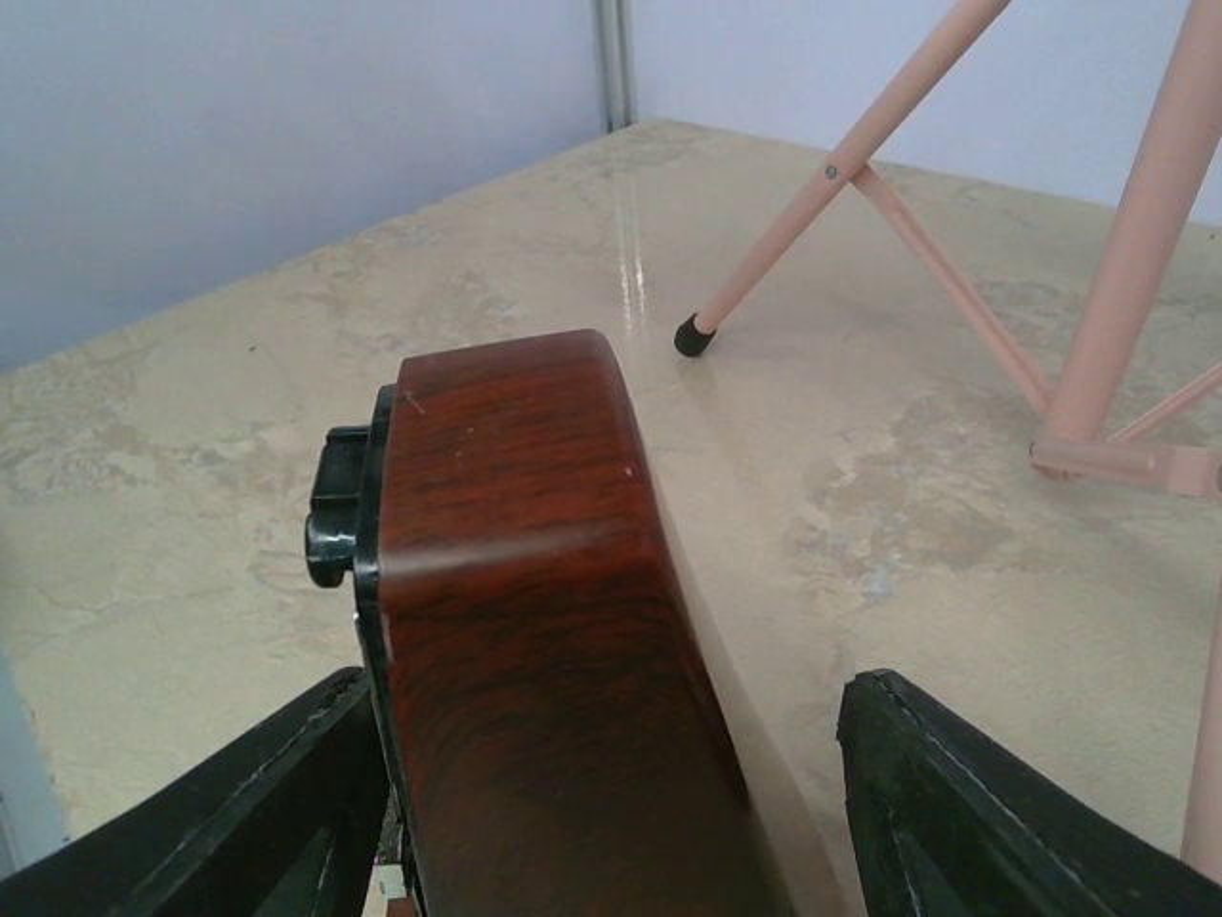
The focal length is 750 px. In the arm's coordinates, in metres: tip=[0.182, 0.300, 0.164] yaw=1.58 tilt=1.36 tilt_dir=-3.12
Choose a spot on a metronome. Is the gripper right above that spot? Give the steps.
Metronome: at (516, 574)
Where the gripper would land: (616, 714)
Error right in the picture ≈ -0.005 m
Error up in the picture ≈ -0.011 m, after correcting for the viewing angle (in raw pixels, the point is above the landing spot)
Picture right, in the arm's axes = (cos(yaw), sin(yaw)) = (cos(1.58), sin(1.58)) = (-0.009, 1.000)
Picture up, in the arm's axes = (-sin(yaw), cos(yaw)) = (-1.000, -0.009)
Move = error right × picture right + error up × picture up = -0.005 × (-0.009, 1.000) + (-0.011) × (-1.000, -0.009) = (0.011, -0.005) m
New position = tip + move = (0.182, 0.300) + (0.011, -0.005) = (0.193, 0.295) m
Length of the move = √(0.011² + (-0.005)²) = 0.012 m
Lined up (within 0.02 m)? 0.012 < 0.02, so yes
